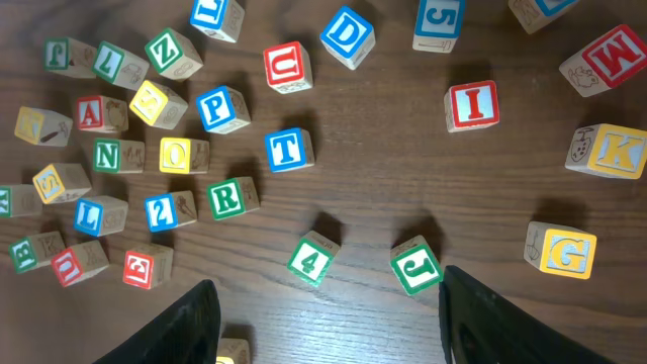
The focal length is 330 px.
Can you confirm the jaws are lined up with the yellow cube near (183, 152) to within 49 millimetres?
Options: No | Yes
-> No
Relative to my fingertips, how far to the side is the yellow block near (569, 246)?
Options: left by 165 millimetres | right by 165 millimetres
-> right by 165 millimetres
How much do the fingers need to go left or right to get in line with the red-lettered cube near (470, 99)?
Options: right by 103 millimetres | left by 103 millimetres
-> right by 103 millimetres
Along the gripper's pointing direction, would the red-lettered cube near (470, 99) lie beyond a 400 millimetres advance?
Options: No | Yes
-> No
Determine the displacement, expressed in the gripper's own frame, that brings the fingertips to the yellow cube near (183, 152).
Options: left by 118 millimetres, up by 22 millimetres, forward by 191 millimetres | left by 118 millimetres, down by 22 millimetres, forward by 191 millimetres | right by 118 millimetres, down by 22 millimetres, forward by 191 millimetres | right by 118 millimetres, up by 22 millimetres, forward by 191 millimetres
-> left by 118 millimetres, down by 22 millimetres, forward by 191 millimetres
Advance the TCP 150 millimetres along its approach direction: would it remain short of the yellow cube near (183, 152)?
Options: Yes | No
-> Yes
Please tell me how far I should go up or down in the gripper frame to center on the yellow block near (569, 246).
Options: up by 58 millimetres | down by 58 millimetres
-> down by 58 millimetres
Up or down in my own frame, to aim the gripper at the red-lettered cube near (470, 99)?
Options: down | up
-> up
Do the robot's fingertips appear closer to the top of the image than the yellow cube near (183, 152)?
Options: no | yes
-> no
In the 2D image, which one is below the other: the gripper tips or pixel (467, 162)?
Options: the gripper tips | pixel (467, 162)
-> the gripper tips
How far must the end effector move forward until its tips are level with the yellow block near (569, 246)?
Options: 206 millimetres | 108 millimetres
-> 108 millimetres
